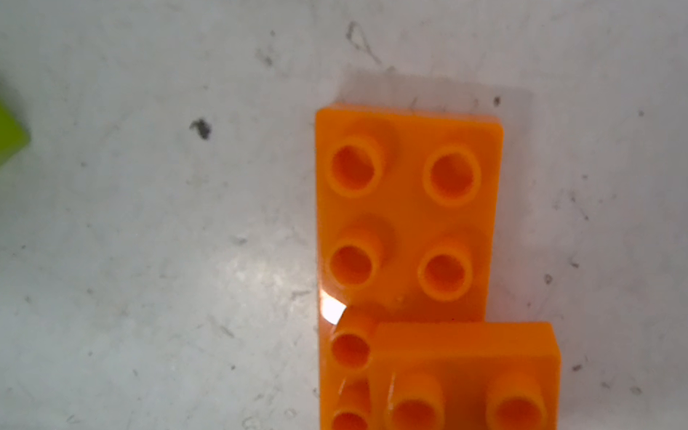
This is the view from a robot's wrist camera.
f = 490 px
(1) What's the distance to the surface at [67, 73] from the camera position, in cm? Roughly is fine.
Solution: Its depth is about 10 cm.
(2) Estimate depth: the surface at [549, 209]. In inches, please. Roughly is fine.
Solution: 3 in.
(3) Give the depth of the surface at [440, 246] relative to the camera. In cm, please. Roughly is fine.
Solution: 8 cm.
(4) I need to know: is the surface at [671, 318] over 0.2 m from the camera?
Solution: no
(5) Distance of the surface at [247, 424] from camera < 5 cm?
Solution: no
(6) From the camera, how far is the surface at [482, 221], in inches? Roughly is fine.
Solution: The depth is 3 in.
